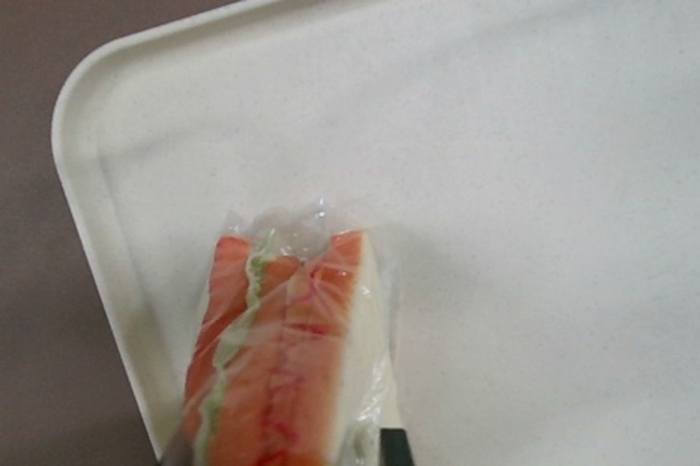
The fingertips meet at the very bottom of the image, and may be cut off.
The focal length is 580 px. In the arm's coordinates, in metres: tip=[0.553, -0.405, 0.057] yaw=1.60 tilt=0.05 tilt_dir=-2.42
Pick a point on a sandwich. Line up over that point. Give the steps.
Sandwich: pixel (283, 369)
Where the gripper would land: (295, 456)
Error right in the image ≈ -0.002 m
Error up in the image ≈ 0.027 m
Image right, in the arm's axes = (cos(yaw), sin(yaw)) = (cos(1.60), sin(1.60)) = (-0.029, 1.000)
Image up, in the arm's axes = (-sin(yaw), cos(yaw)) = (-1.000, -0.029)
Move = error right × image right + error up × image up = -0.002 × (-0.029, 1.000) + 0.027 × (-1.000, -0.029) = (-0.027, -0.003) m
Goal = tip + move = (0.553, -0.405) + (-0.027, -0.003) = (0.526, -0.408) m
Length of the move = √((-0.027)² + (-0.003)²) = 0.027 m
Lined up before the move (within 0.02 m)? 0.027 ≥ 0.02, so no
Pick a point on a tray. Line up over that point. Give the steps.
Tray: pixel (576, 172)
Where the gripper would land: (295, 456)
Error right in the image ≈ 0.093 m
Error up in the image ≈ 0.079 m
Image right, in the arm's axes = (cos(yaw), sin(yaw)) = (cos(1.60), sin(1.60)) = (-0.029, 1.000)
Image up, in the arm's axes = (-sin(yaw), cos(yaw)) = (-1.000, -0.029)
Move = error right × image right + error up × image up = 0.093 × (-0.029, 1.000) + 0.079 × (-1.000, -0.029) = (-0.082, 0.091) m
Goal = tip + move = (0.553, -0.405) + (-0.082, 0.091) = (0.471, -0.314) m
Length of the move = √((-0.082)² + 0.091²) = 0.122 m
Lined up before the move (within 0.02 m)? 0.122 ≥ 0.02, so no
